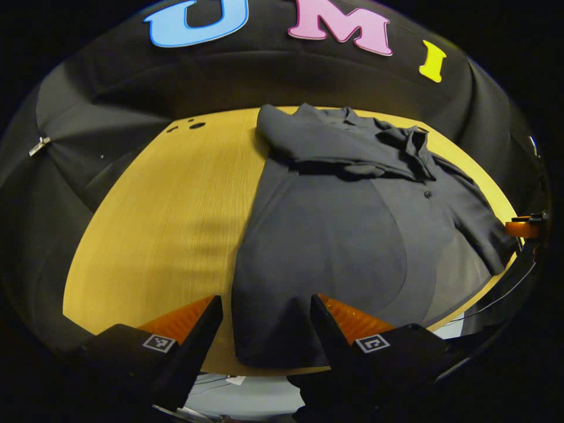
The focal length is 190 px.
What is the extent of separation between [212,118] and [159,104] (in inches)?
8.35

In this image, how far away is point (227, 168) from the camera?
1.001 feet

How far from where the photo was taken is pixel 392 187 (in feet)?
0.825

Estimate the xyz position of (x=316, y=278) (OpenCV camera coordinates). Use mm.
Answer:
(34, 72, 168)

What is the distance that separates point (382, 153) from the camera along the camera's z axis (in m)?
0.266

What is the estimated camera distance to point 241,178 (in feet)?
0.935

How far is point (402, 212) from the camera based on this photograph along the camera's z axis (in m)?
0.217

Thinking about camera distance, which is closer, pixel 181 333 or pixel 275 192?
pixel 181 333

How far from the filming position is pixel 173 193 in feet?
0.871

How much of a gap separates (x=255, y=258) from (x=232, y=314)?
0.223 feet

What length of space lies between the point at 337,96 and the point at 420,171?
0.472 m

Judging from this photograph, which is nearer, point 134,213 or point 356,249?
point 356,249

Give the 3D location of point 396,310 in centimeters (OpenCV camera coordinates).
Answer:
(11.5, 10.7, 13.4)

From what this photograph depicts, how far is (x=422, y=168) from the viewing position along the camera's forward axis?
237mm

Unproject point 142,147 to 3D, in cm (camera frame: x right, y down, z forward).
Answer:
(-50.1, -27.3, 51.1)

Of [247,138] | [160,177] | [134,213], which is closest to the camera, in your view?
[134,213]

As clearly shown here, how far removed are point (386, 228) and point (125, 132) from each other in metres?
0.791

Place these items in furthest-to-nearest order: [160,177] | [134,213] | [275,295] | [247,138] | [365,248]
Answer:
1. [247,138]
2. [160,177]
3. [134,213]
4. [365,248]
5. [275,295]

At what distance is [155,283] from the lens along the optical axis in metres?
0.162

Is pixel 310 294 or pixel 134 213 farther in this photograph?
pixel 134 213

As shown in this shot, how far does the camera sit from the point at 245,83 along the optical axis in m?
0.455

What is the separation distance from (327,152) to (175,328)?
0.913ft

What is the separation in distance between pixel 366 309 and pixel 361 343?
0.095 metres
